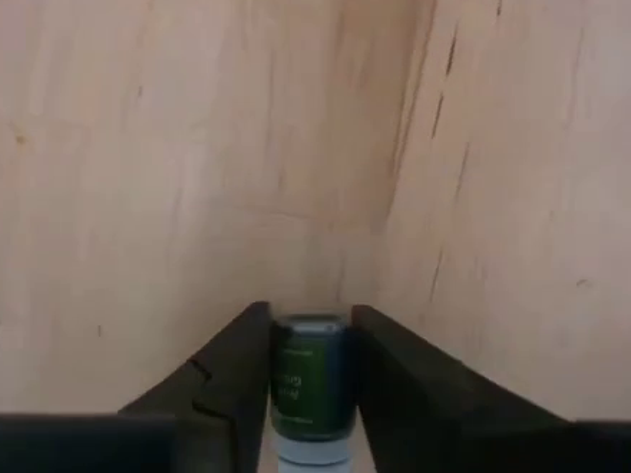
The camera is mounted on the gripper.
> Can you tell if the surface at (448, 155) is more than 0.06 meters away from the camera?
yep
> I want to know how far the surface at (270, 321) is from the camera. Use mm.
It's about 96 millimeters away.
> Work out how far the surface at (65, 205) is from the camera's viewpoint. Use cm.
9.9 centimeters from the camera.
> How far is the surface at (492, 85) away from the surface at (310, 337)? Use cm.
Straight line: 7.3 centimeters.
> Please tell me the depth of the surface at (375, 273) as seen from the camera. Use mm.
The surface at (375, 273) sits about 109 millimeters away.
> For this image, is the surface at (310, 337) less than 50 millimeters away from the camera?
nope
